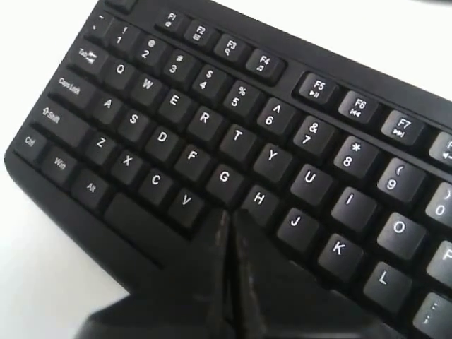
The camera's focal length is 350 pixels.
Pointing the TCP at the keyboard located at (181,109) means moving it in the image up.
For the fingers to line up with the keyboard, the hand should shift 0.9 in to the left.
The along-axis distance from the fingertips to the keyboard works out to 2.7 in.
